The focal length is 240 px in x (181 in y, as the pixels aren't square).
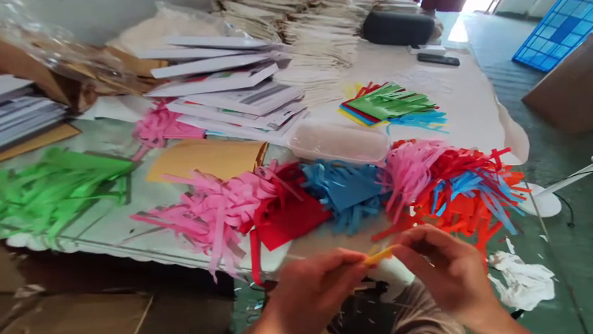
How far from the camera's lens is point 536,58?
243.7 cm

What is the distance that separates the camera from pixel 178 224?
0.419 m

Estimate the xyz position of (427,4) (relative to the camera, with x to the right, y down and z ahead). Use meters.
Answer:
(0.906, -1.474, 1.558)

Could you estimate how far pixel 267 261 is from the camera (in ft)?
1.236

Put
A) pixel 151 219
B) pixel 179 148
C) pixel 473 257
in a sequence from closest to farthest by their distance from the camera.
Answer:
pixel 473 257 → pixel 151 219 → pixel 179 148

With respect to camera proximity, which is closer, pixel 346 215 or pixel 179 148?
pixel 346 215

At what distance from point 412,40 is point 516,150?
2.658ft

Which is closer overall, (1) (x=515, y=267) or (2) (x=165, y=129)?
(1) (x=515, y=267)

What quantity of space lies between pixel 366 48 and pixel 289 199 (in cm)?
93.0

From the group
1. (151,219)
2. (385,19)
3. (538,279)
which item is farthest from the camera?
(385,19)

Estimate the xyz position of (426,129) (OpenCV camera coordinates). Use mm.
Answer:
(330, -125, 565)

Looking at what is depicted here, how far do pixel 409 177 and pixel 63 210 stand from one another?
0.562 metres

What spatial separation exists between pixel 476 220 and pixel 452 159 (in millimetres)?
141

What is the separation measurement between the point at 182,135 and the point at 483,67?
3431 mm

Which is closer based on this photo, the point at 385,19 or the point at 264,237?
the point at 264,237

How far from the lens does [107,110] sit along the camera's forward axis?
655 mm

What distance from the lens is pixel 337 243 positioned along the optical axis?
1.276ft

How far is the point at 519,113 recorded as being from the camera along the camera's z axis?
187.7 centimetres

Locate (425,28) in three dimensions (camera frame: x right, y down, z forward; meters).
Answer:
(0.534, -0.758, 0.936)

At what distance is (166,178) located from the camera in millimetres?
473

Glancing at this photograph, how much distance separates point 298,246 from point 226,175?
21.0 centimetres

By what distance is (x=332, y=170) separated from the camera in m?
0.436

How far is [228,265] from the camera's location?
1.188 feet
